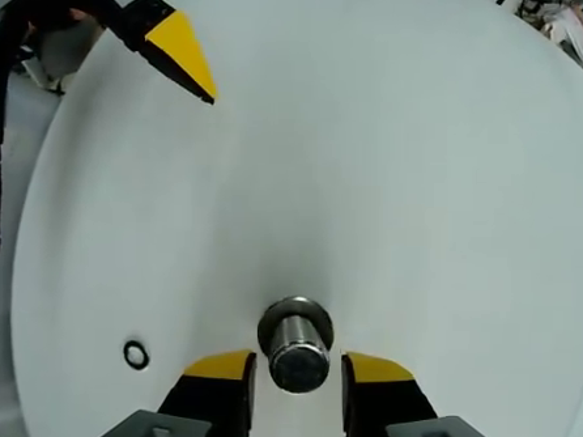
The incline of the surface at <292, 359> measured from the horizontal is 2 degrees.
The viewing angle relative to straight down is 12 degrees.
